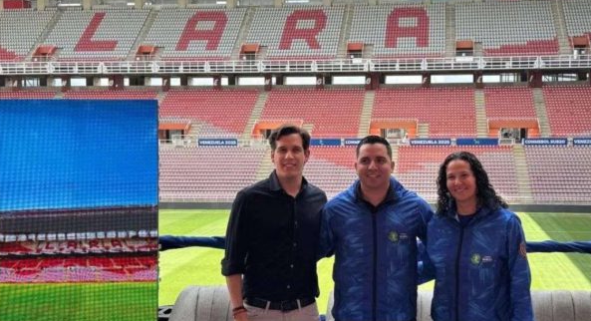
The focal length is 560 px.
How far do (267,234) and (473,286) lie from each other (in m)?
1.06

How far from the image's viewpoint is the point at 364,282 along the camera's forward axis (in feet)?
9.27

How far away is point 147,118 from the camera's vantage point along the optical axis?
11.7 feet

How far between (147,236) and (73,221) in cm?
46

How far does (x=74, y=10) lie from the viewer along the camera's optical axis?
130 ft

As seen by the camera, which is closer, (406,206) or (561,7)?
(406,206)

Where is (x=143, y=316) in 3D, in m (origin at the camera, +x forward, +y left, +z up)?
(3.60, 0.98, -1.00)

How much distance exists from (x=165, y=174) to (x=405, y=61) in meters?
15.0

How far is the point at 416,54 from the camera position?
32884mm

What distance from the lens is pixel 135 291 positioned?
3599mm

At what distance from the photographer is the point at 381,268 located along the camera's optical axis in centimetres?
282

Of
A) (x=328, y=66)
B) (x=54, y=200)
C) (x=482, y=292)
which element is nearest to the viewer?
(x=482, y=292)

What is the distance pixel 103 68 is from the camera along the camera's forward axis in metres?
34.1

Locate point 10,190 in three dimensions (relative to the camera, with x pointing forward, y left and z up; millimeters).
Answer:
(3522, 1773, -189)

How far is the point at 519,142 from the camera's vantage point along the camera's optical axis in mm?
26732

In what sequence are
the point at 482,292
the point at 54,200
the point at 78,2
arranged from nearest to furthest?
1. the point at 482,292
2. the point at 54,200
3. the point at 78,2

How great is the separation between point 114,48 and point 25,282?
34541 mm

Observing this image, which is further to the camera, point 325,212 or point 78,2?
point 78,2

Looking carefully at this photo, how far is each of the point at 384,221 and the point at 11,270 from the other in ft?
7.79

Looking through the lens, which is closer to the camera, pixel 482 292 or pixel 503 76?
pixel 482 292

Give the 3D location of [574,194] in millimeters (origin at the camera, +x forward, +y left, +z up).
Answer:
(22248, -11330, -1396)

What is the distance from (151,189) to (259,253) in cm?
106

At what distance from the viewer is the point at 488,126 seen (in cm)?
2870
